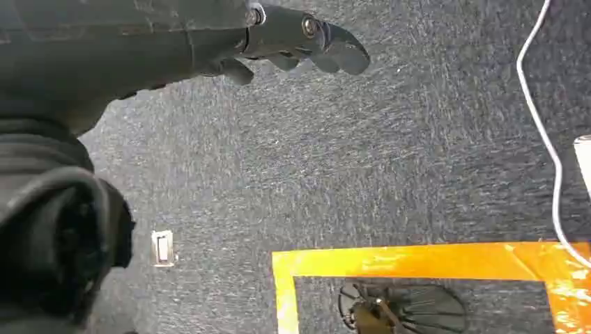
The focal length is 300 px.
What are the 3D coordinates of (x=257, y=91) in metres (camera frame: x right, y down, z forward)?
(-0.116, -0.207, 0.799)

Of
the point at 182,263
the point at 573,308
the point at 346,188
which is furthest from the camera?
the point at 182,263

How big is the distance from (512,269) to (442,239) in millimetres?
106

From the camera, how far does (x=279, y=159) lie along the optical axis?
743mm

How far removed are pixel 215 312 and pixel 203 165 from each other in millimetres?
434

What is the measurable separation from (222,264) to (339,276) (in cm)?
38.0

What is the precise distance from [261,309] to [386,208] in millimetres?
431

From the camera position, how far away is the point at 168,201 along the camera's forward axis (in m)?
1.03

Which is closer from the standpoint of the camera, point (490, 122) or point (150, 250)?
point (490, 122)

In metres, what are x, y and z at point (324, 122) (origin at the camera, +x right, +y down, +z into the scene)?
(0.053, -0.103, 0.671)

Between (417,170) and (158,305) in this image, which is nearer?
(417,170)

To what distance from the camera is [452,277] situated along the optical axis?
19.77 inches

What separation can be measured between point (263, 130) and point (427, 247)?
47.4 cm

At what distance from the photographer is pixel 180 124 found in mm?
1001

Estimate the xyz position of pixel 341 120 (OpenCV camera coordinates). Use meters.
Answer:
(0.089, -0.104, 0.646)

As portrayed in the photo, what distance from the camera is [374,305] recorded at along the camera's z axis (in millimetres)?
532

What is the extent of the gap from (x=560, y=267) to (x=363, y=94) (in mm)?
433

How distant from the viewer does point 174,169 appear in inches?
39.89

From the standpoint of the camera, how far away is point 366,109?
2.012 ft

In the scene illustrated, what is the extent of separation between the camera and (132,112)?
121.4cm

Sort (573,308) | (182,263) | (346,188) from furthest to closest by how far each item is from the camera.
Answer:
(182,263) → (346,188) → (573,308)

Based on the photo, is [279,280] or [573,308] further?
[279,280]

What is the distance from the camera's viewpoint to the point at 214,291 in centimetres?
87.1
